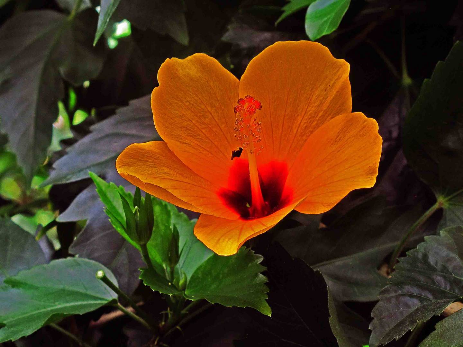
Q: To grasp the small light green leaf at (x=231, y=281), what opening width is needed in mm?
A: 27 mm
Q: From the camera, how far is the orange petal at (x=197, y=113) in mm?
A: 317 mm
